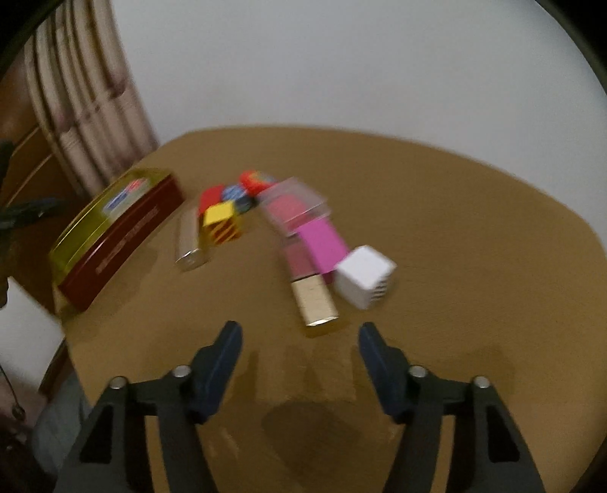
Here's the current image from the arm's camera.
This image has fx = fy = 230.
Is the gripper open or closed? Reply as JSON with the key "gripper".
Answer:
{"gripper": "open"}
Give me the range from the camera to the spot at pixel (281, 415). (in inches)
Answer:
4.9 inches.
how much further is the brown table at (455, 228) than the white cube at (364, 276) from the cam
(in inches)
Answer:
2.0 inches.
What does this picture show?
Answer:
A wrist or gripper camera looks over a brown table with a group of small colourful blocks and boxes on it, a dark red and gold box at the left, and two black gripper fingers in front.
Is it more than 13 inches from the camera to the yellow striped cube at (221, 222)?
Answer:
No.
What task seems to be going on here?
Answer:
The gripper seems to be reaching towards the small objects on the table, perhaps to pick one up.
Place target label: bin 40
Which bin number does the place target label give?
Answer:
Bin 40
